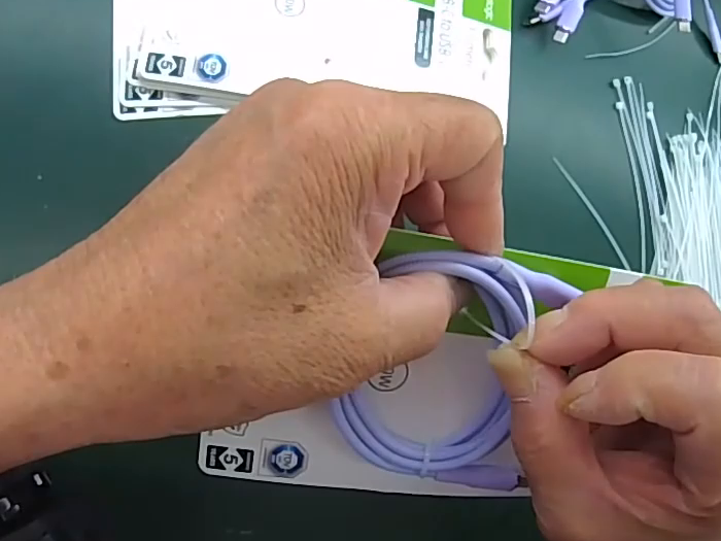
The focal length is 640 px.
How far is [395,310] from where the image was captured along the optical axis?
0.542 ft

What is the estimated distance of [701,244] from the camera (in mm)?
358

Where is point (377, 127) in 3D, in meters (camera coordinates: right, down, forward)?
(0.004, -0.033, 0.144)

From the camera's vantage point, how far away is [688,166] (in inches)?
14.26

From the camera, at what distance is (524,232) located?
1.068 ft

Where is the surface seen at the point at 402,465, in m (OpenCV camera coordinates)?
(0.015, 0.068, 0.215)

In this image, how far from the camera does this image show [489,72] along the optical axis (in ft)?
1.027

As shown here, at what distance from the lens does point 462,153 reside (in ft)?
0.519

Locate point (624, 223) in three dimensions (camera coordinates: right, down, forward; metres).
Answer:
(0.154, -0.029, 0.347)

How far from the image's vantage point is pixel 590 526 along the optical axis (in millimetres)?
176

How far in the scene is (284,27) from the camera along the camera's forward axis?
0.276 m

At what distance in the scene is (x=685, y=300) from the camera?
159 mm
